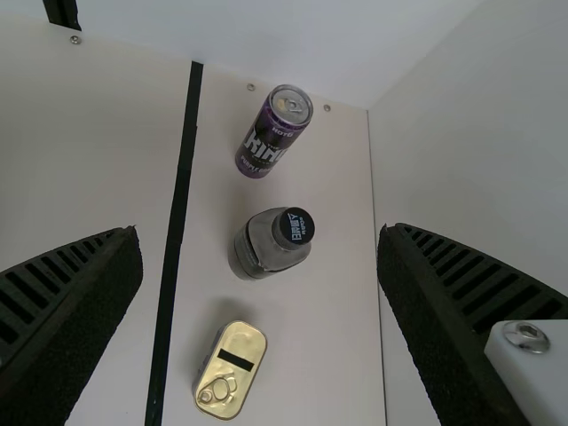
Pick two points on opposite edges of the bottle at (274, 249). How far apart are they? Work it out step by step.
Physical size ≈ 6.3 cm
Edges: (261, 213), (282, 270)
Apparent size = √((282 - 261)² + (270 - 213)²) = 61 px
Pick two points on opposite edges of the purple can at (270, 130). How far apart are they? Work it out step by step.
Physical size ≈ 5.1 cm
Edges: (255, 121), (291, 143)
Apparent size = √((291 - 255)² + (143 - 121)²) = 42 px
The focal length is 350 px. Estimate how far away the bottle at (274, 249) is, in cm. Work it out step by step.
Depth = focal length · physical size / apparent size = 350 · 6.3 / 61 = 36.1 cm
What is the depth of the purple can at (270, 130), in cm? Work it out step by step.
Depth = focal length · physical size / apparent size = 350 · 5.1 / 42 = 42.5 cm
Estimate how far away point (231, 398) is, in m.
0.38
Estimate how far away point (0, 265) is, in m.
0.38
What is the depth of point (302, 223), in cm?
34.1
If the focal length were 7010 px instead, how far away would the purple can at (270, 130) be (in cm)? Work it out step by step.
Depth = focal length · physical size / apparent size = 7010 · 5.1 / 42 = 851.2 cm
